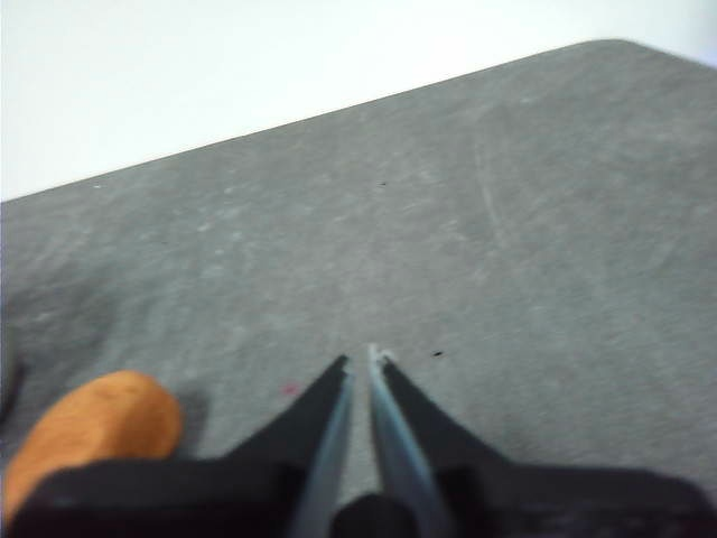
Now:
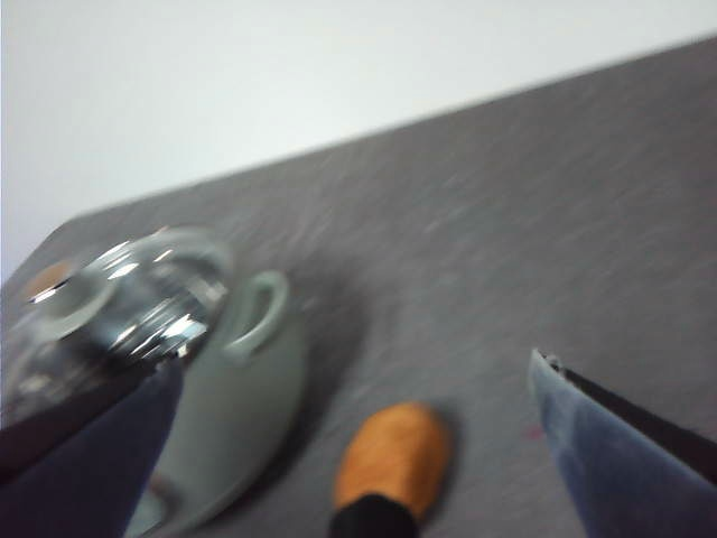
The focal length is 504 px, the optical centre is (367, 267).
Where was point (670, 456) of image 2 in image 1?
on the gripper
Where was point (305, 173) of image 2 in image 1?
[69, 198]
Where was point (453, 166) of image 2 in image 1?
[233, 179]
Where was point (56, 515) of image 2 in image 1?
on the gripper
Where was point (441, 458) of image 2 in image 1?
[170, 435]
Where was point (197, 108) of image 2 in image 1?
out of view
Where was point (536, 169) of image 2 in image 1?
[311, 175]
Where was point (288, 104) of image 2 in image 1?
[51, 125]
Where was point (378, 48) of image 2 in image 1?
[153, 68]
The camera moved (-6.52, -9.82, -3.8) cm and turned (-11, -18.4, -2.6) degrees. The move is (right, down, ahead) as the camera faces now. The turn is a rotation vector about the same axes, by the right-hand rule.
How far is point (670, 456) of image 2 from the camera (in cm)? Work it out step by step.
In image 1: it moves with the camera, so can't triangulate
Depth ≈ 8.4 cm
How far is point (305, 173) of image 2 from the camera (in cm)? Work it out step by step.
In image 1: (69, 198)
Lens distortion: small
Without the rotation = (69, 198) rotated by (11, 18.4, 2.6) degrees = (255, 101)
Shift in y = 101 − 173 = -72 px
Pixels from centre = 101 − 267 = -166 px
Depth = (focal length × move down − pixels from centre × move ahead) ÷ shift = (504 × (-9.82) − (-166) × (-3.8)) ÷ (-72) = (-4949.28 − 630.8) ÷ (-72) = -5580.08 ÷ (-72) = 77.5 cm
